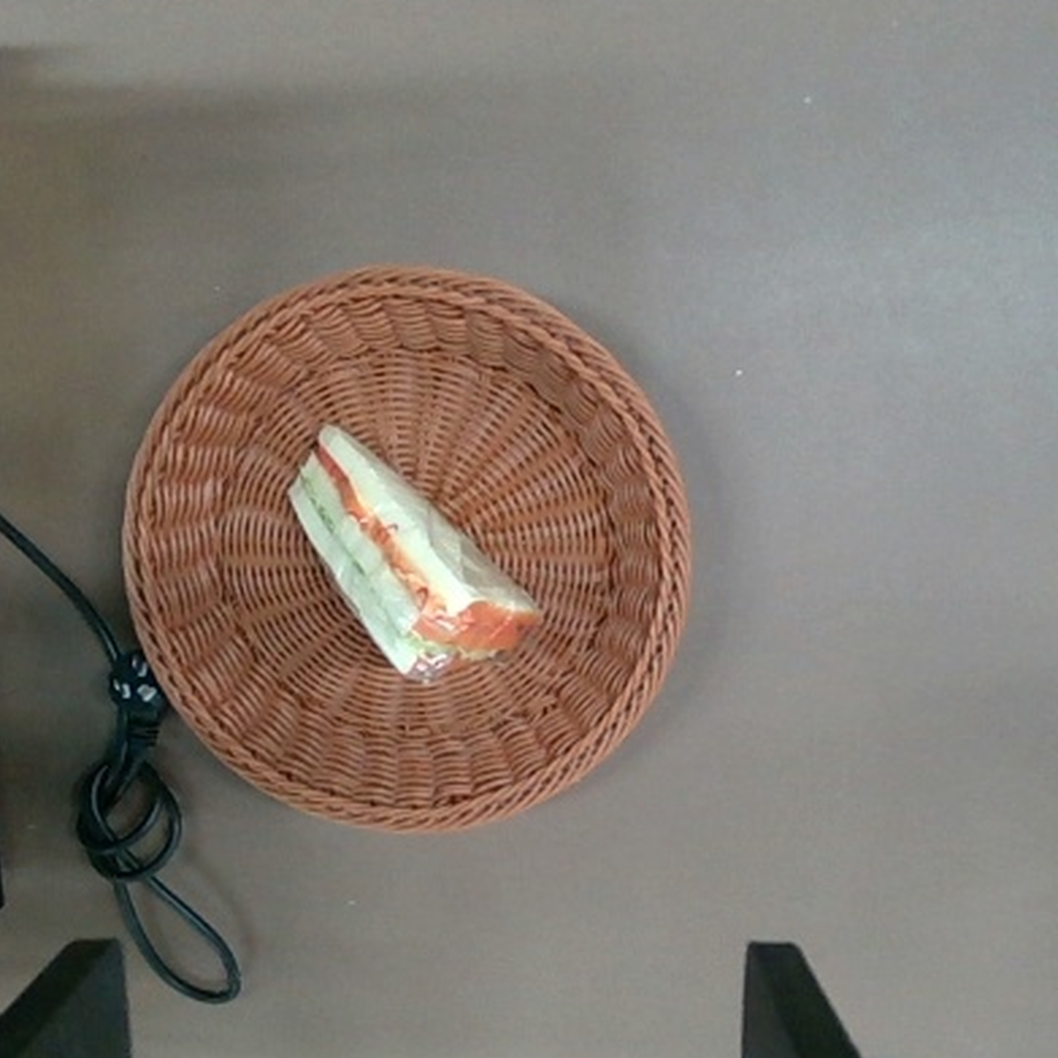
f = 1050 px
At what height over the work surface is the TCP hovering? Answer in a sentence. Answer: The tips are 17.2 inches up.
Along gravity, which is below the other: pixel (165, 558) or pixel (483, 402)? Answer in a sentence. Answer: Pixel (483, 402) is lower.
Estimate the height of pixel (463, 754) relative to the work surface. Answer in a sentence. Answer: It's 1.0 inches up.
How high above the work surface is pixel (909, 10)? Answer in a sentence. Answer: It's 0.0 inches up.
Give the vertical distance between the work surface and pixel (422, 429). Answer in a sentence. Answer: Its height is 0.7 inches.
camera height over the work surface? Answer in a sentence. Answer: The camera is at 23.1 inches.
